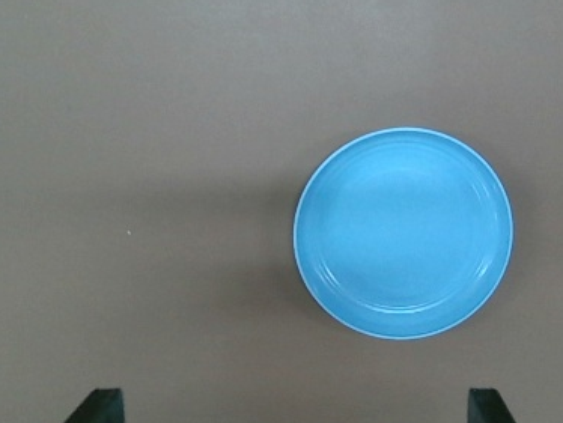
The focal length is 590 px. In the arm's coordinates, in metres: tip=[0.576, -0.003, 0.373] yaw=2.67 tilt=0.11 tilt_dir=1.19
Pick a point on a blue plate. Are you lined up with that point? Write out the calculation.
Blue plate: pixel (405, 223)
Spot straight below the gripper: (318, 171)
Gap right in the image ≈ 0.079 m
Gap up in the image ≈ -0.054 m
Image right, in the arm's axes = (cos(yaw), sin(yaw)) = (cos(2.67), sin(2.67)) = (-0.891, 0.454)
Image up, in the arm's axes = (-sin(yaw), cos(yaw)) = (-0.454, -0.891)
Move = gap right · image right + gap up · image up = 0.079 · (-0.891, 0.454) + (-0.054) · (-0.454, -0.891) = (-0.046, 0.084) m
Target = tip + move = (0.576, -0.003) + (-0.046, 0.084) = (0.530, 0.081) m
Distance to move = √((-0.046)² + 0.084²) = 0.096 m
Lined up (within 0.02 m)? 0.096 ≥ 0.02, so no
